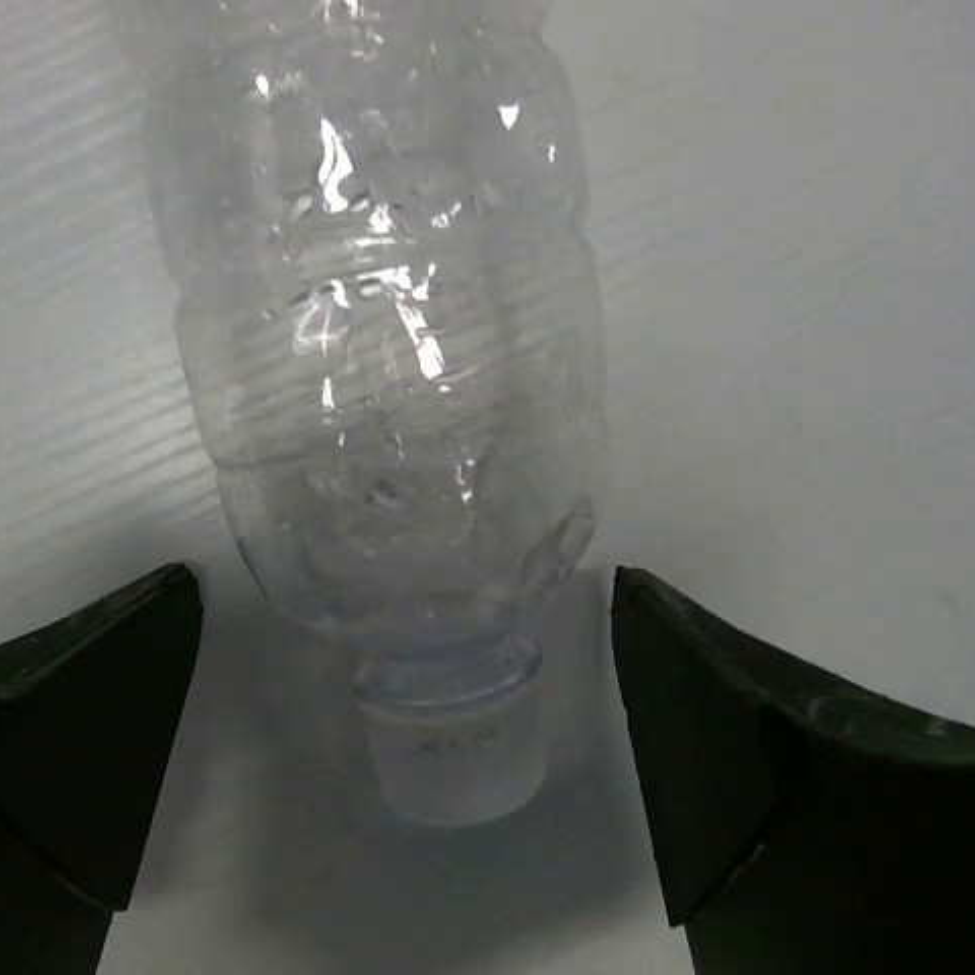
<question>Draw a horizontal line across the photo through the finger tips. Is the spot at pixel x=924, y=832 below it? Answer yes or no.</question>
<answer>yes</answer>
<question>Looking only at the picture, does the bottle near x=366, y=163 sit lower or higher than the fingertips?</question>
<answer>higher</answer>
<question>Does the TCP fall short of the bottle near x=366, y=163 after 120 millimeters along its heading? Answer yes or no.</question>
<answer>no</answer>
